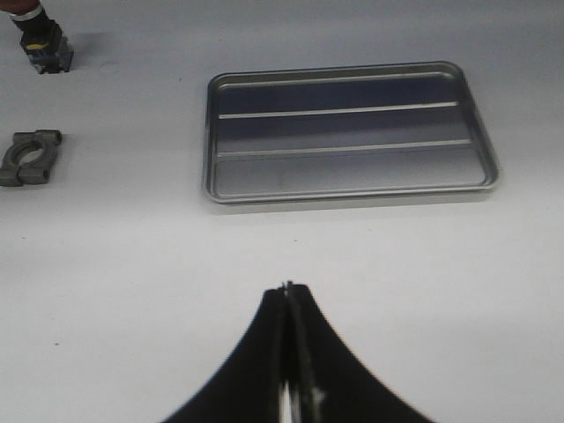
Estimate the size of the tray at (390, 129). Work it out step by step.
Real span ~ 23.4 cm
Edge pixels: (207, 140), (483, 125)
Apparent span = sqrt((483 - 207)**2 + (140 - 125)**2) = 276 px
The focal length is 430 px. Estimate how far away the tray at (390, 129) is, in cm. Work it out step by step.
Distance = focal length * real span / apparent span = 430 * 23.4 / 276 = 36.5 cm
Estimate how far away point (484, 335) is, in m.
0.283
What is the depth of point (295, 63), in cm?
43.2
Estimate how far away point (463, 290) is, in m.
0.300
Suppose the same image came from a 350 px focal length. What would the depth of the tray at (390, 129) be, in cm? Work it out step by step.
Distance = focal length * real span / apparent span = 350 * 23.4 / 276 = 29.7 cm
